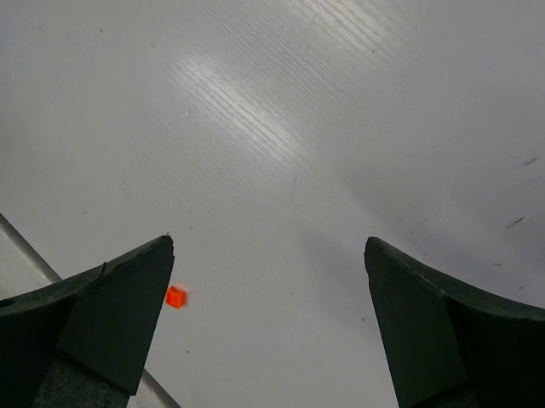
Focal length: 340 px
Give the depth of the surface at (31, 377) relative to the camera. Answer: about 0.067 meters
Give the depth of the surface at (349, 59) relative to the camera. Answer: about 0.212 meters
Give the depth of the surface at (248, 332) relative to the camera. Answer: about 0.304 meters
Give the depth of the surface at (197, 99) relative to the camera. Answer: about 0.262 meters
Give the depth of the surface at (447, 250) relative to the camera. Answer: about 0.218 meters
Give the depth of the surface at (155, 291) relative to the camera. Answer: about 0.129 meters
